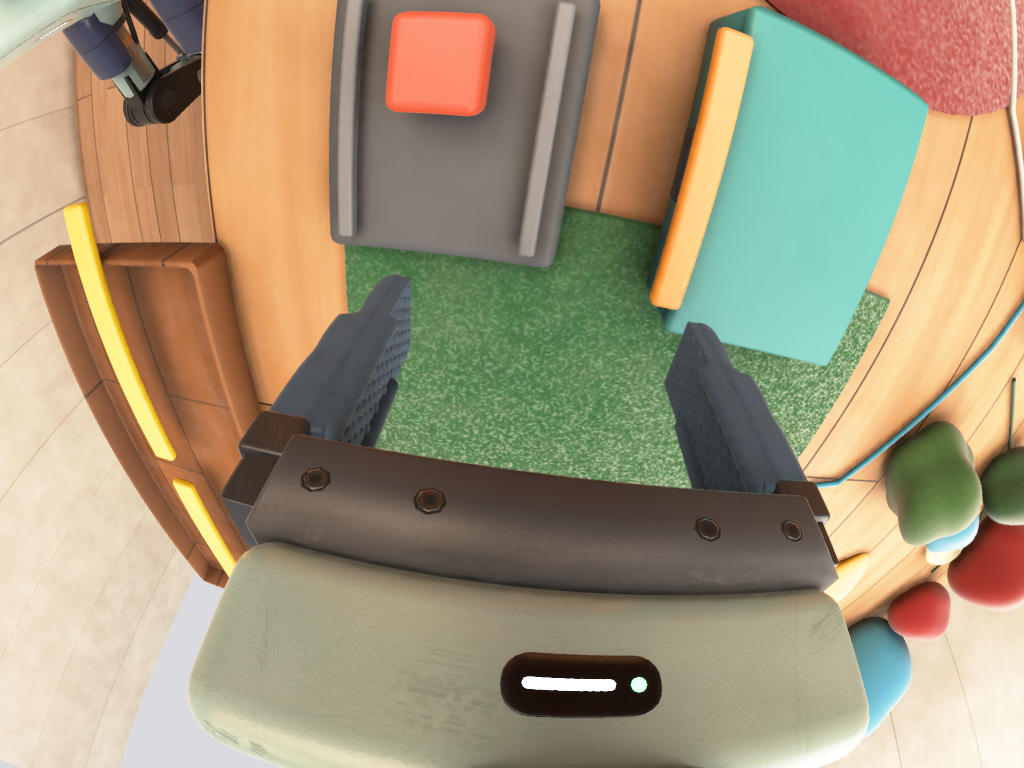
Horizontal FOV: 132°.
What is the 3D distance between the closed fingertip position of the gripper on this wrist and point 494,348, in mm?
123

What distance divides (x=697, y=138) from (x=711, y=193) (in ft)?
0.073

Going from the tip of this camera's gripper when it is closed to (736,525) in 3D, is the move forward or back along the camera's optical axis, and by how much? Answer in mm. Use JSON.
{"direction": "back", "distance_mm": 88}

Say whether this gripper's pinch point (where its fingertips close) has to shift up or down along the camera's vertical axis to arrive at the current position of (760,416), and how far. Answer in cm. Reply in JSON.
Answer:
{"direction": "down", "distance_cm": 2.7}

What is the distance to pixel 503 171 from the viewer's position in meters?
0.188

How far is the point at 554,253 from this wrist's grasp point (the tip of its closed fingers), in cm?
7.9

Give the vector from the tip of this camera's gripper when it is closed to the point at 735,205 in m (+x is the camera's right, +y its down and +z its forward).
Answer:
(0.080, -0.056, 0.005)

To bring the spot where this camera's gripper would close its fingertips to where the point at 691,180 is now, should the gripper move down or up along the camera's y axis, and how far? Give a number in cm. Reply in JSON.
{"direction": "up", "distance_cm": 5.9}

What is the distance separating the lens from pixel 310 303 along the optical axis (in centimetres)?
26.5

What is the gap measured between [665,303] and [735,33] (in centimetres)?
11.5

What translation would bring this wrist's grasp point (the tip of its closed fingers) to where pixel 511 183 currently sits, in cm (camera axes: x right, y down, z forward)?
(-1.2, -7.5, 3.9)

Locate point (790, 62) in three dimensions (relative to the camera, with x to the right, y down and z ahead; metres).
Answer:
(0.109, -0.126, 0.117)

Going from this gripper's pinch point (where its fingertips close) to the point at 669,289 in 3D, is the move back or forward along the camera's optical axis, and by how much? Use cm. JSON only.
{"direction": "forward", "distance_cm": 2.2}

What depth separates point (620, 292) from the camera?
0.244 meters

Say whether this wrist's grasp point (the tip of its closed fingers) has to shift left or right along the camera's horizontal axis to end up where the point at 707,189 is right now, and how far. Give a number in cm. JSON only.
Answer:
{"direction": "right", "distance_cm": 6.2}

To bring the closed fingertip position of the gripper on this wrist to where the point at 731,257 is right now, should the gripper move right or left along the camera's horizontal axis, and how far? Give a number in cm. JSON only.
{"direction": "right", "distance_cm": 8.3}

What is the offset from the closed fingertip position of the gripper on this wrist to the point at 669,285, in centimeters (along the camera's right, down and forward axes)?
(5.3, -2.3, 2.1)

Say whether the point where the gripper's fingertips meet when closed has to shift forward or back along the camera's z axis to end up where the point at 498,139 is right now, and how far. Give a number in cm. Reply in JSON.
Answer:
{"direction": "forward", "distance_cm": 2.7}

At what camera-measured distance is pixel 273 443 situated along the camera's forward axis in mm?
75
